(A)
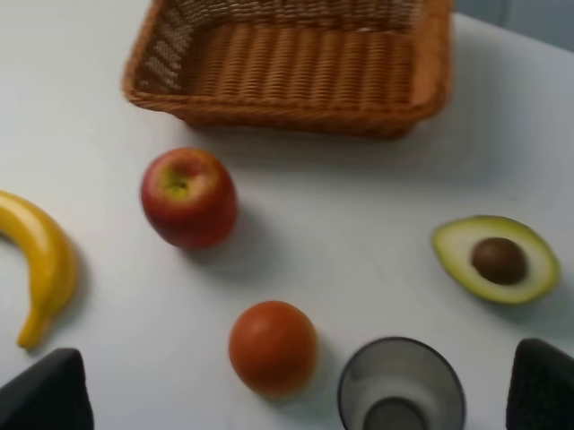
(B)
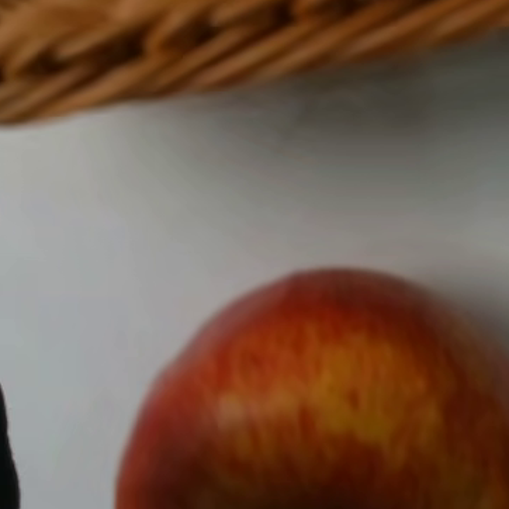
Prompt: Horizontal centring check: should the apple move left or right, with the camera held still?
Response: left

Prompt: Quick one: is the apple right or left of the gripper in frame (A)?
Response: left

